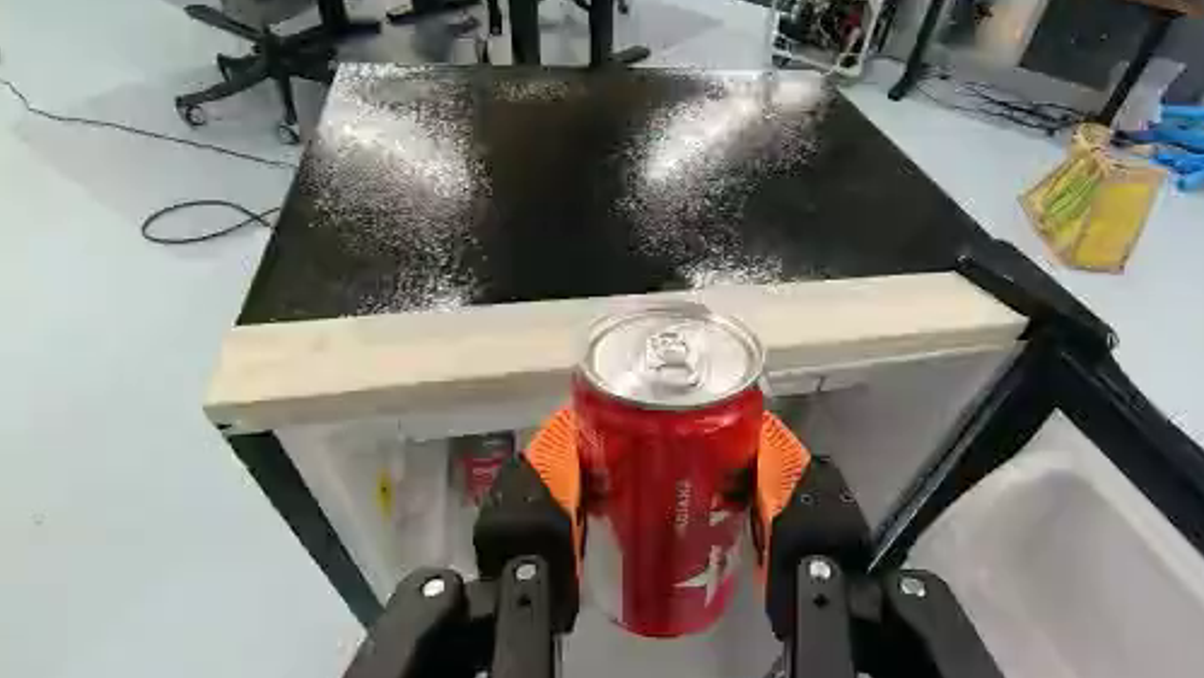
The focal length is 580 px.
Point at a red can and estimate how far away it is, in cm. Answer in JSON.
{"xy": [664, 387], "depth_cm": 16.4}
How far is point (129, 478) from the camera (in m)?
1.015
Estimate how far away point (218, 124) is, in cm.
190.7
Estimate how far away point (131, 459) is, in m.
1.042
